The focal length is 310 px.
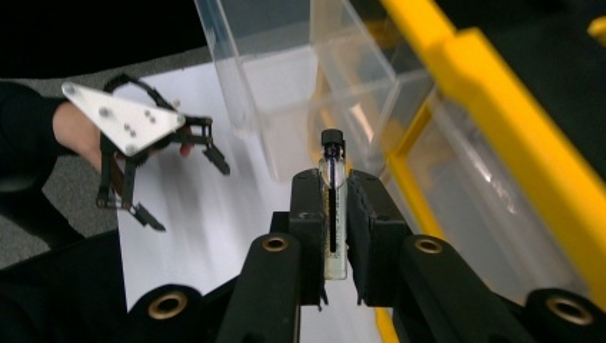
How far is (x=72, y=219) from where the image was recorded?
3.691 ft

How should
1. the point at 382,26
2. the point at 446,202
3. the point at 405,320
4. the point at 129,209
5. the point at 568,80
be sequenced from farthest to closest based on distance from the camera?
the point at 129,209 > the point at 382,26 > the point at 446,202 > the point at 568,80 > the point at 405,320

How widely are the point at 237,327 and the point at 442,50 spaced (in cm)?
13.0

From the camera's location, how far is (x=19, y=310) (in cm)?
38.2

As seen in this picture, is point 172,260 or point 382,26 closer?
point 382,26

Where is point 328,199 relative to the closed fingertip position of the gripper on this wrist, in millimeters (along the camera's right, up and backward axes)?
(-1, -2, 22)

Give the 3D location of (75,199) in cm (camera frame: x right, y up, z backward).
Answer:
(-85.2, -10.5, -115.5)

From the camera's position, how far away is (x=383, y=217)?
0.235 ft

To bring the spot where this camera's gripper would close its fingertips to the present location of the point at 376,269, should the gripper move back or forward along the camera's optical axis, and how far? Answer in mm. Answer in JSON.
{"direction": "back", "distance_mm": 40}

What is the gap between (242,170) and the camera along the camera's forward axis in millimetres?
453

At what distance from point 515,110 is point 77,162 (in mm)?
1466

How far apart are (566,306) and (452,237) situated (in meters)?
0.14

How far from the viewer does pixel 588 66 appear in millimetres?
121

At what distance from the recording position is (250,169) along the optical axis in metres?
0.45

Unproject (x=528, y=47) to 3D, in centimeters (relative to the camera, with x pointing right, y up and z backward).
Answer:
(9.2, 5.0, -12.5)

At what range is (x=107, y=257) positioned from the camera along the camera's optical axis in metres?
0.48

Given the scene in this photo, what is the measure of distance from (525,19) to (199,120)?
0.32 metres

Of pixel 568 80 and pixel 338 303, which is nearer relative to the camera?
pixel 568 80

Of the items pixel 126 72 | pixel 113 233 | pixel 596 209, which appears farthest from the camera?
pixel 126 72

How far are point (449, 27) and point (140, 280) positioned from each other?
0.41 meters

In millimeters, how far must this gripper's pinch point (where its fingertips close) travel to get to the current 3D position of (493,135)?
70

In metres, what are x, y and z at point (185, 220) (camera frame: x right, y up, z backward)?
(-0.158, -0.067, -0.418)

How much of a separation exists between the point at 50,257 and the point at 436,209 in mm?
614

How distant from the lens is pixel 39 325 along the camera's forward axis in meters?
0.39

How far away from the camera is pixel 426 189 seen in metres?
0.20

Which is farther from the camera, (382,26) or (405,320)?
(382,26)

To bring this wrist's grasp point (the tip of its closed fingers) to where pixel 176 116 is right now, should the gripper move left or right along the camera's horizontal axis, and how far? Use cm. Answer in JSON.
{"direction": "left", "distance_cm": 13.4}
